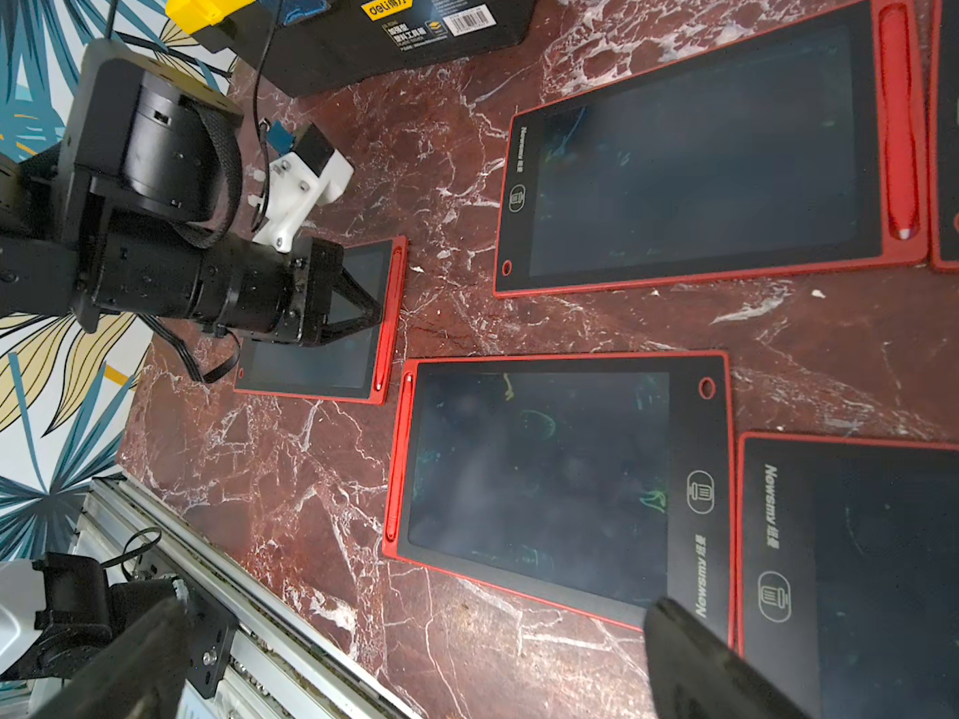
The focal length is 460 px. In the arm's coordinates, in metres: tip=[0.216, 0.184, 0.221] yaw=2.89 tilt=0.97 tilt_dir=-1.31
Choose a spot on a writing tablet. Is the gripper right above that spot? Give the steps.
Writing tablet: at (739, 163)
Where the gripper would land: (629, 570)
Error right in the image ~ 0.090 m
Error up in the image ~ 0.208 m
Image right, in the arm's axes = (cos(yaw), sin(yaw)) = (cos(2.89), sin(2.89)) = (-0.969, 0.249)
Image up, in the arm's axes = (-sin(yaw), cos(yaw)) = (-0.249, -0.969)
Move = error right * image right + error up * image up = 0.090 * (-0.969, 0.249) + 0.208 * (-0.249, -0.969) = (-0.139, -0.179) m
New position = tip + move = (0.216, 0.184) + (-0.139, -0.179) = (0.077, 0.005) m
Distance to move = sqrt((-0.139)**2 + (-0.179)**2) = 0.227 m
Lined up (within 0.02 m)? 0.227 >= 0.02, so no
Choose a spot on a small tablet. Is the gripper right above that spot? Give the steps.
Small tablet: at (562, 461)
Where the gripper would land: (629, 570)
Error right in the image ~ -0.031 m
Error up in the image ~ 0.057 m
Image right, in the arm's axes = (cos(yaw), sin(yaw)) = (cos(2.89), sin(2.89)) = (-0.969, 0.249)
Image up, in the arm's axes = (-sin(yaw), cos(yaw)) = (-0.249, -0.969)
Move = error right * image right + error up * image up = -0.031 * (-0.969, 0.249) + 0.057 * (-0.249, -0.969) = (0.016, -0.063) m
New position = tip + move = (0.216, 0.184) + (0.016, -0.063) = (0.232, 0.121) m
Distance to move = sqrt(0.016**2 + (-0.063)**2) = 0.065 m
Lined up (within 0.02 m)? 0.065 >= 0.02, so no
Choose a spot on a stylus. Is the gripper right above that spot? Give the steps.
Stylus: at (894, 33)
Where the gripper would land: (629, 570)
Error right in the image ~ 0.165 m
Error up in the image ~ 0.247 m
Image right, in the arm's axes = (cos(yaw), sin(yaw)) = (cos(2.89), sin(2.89)) = (-0.969, 0.249)
Image up, in the arm's axes = (-sin(yaw), cos(yaw)) = (-0.249, -0.969)
Move = error right * image right + error up * image up = 0.165 * (-0.969, 0.249) + 0.247 * (-0.249, -0.969) = (-0.221, -0.198) m
New position = tip + move = (0.216, 0.184) + (-0.221, -0.198) = (-0.005, -0.014) m
Distance to move = sqrt((-0.221)**2 + (-0.198)**2) = 0.297 m
Lined up (within 0.02 m)? 0.297 >= 0.02, so no
